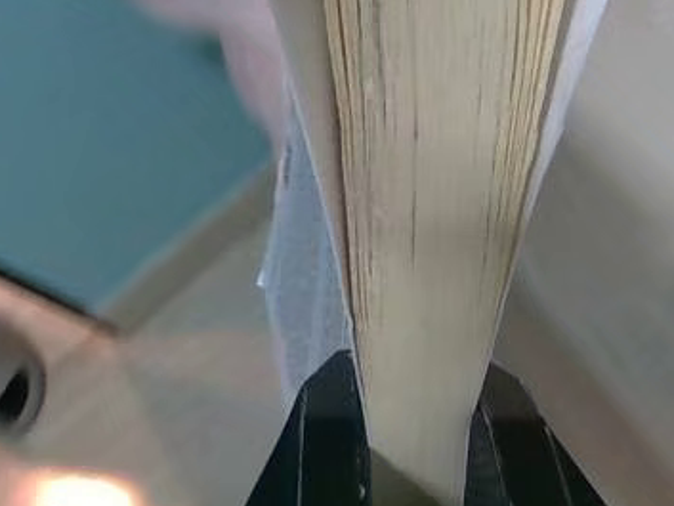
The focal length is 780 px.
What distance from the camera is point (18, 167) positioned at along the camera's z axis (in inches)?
35.63

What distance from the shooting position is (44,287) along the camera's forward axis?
1.03 meters

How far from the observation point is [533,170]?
0.07m

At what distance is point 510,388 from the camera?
8.1 centimetres

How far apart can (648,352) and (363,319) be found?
0.771 feet

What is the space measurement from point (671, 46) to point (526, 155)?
0.30 m

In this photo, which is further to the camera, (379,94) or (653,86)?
(653,86)

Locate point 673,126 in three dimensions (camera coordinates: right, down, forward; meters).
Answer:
(0.137, -0.052, 0.315)

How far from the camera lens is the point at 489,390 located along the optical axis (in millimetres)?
80

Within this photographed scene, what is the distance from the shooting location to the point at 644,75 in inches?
13.13

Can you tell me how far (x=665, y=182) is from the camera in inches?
12.04

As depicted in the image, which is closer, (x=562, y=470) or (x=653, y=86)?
(x=562, y=470)

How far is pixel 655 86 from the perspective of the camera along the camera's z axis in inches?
12.92

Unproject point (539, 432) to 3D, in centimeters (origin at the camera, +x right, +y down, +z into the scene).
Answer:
(2.0, 1.8, 7.6)

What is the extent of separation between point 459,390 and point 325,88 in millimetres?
32

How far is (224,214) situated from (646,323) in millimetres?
850

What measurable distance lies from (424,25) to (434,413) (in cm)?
3.8

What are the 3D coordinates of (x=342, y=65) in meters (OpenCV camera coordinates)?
(0.001, -0.017, 0.070)

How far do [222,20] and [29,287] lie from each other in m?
0.73

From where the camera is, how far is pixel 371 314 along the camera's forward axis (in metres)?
0.08
